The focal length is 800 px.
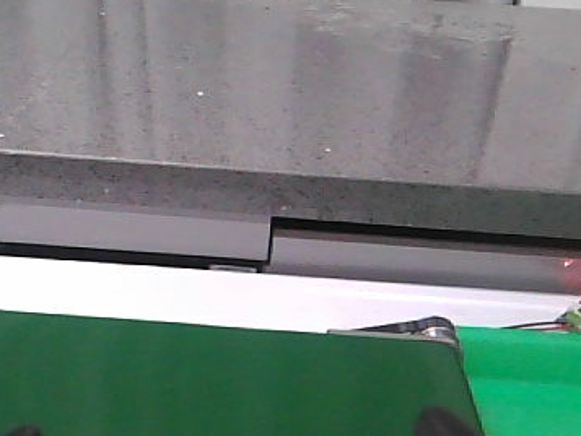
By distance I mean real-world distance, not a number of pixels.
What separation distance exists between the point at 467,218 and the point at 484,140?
103mm

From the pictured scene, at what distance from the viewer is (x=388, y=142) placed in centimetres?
69.2

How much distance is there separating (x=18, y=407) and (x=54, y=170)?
25.6 centimetres

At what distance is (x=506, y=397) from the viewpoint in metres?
0.556

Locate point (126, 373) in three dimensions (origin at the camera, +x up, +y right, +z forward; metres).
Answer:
(-0.085, -0.090, 0.429)

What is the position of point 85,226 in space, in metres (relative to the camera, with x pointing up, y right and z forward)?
(-0.007, -0.168, 0.647)

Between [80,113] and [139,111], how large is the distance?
51mm

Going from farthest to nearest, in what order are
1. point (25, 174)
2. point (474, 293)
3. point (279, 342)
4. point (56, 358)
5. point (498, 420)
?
1. point (474, 293)
2. point (25, 174)
3. point (498, 420)
4. point (279, 342)
5. point (56, 358)

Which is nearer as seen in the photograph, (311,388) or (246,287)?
(311,388)

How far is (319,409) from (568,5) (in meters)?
0.959

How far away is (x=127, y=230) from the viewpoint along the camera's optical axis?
651mm

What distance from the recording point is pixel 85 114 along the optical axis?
2.254ft

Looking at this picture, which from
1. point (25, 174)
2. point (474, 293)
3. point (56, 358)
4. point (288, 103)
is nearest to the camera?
point (56, 358)

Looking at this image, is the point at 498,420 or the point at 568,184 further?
the point at 568,184

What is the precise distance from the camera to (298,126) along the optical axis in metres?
0.706

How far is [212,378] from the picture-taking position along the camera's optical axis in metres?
0.434

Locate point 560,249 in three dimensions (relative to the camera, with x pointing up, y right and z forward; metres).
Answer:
(-0.027, 0.218, 0.675)

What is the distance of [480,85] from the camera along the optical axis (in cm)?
85.3

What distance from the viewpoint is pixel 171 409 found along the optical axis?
16.08 inches

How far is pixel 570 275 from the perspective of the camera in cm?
67.9

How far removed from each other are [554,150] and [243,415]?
413mm

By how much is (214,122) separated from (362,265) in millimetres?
177
